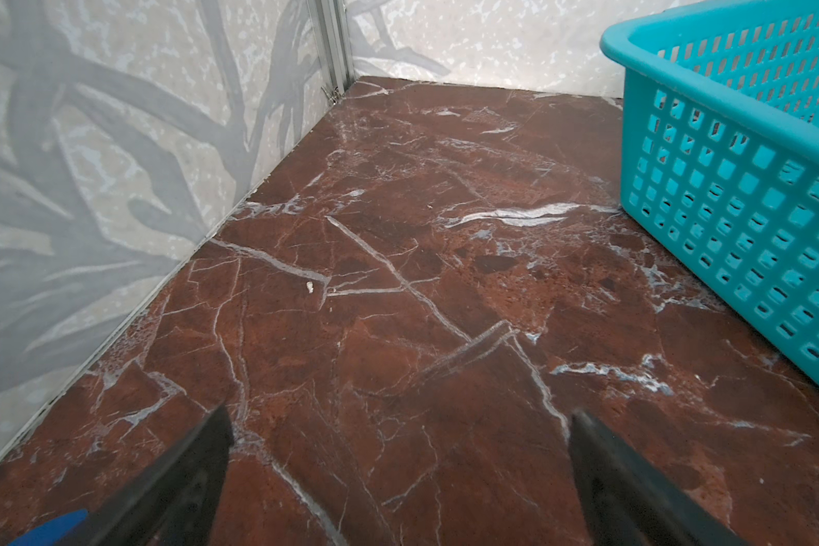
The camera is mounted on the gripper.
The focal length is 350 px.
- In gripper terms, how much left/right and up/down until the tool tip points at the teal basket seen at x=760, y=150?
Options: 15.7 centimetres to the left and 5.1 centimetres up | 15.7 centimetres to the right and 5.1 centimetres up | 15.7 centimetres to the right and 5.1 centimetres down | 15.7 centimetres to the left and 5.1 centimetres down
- 15.7 centimetres to the right and 5.1 centimetres up
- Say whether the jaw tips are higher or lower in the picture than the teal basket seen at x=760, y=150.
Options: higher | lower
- lower
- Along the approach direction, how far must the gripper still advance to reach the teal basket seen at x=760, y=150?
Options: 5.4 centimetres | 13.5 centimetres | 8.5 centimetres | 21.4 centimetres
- 8.5 centimetres
